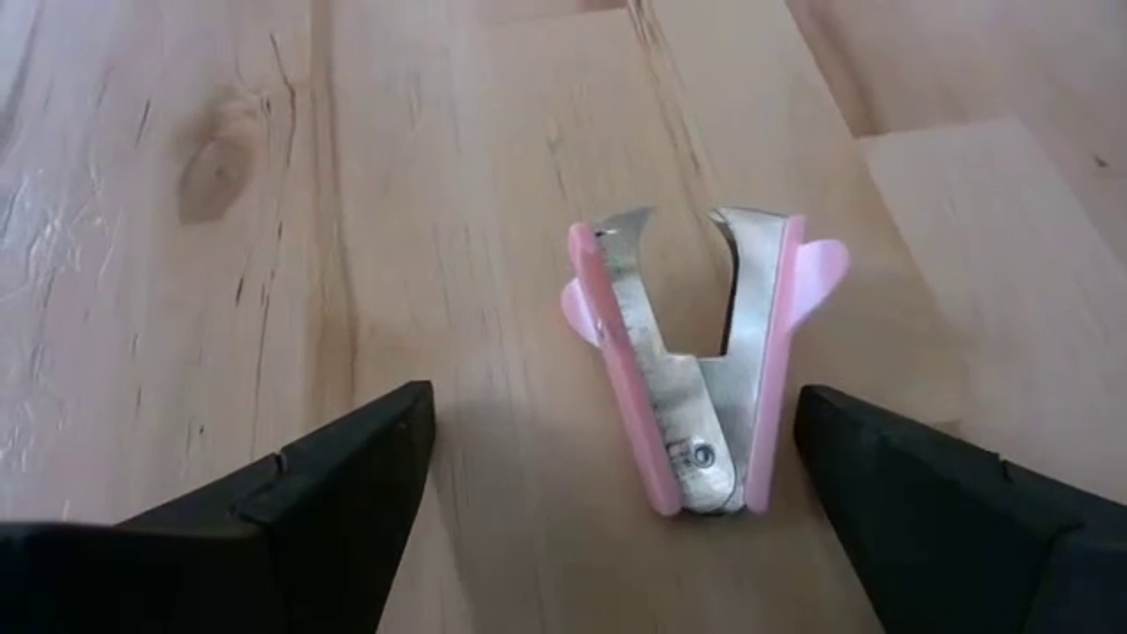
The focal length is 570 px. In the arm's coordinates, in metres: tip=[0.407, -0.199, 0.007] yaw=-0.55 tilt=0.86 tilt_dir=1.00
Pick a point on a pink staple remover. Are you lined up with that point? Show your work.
Pink staple remover: pixel (699, 367)
Going straight down, the gripper lands at: (619, 421)
Error right in the image ≈ 0.012 m
Error up in the image ≈ 0.003 m
Image right, in the arm's axes = (cos(yaw), sin(yaw)) = (cos(-0.55), sin(-0.55)) = (0.853, -0.523)
Image up, in the arm's axes = (-sin(yaw), cos(yaw)) = (0.523, 0.853)
Move = error right * image right + error up * image up = 0.012 * (0.853, -0.523) + 0.003 * (0.523, 0.853) = (0.012, -0.004) m
Goal = tip + move = (0.407, -0.199) + (0.012, -0.004) = (0.419, -0.203) m
Distance to move = sqrt(0.012^2 + (-0.004)^2) = 0.013 m
Lined up (within 0.02 m)? 0.013 < 0.02, so yes
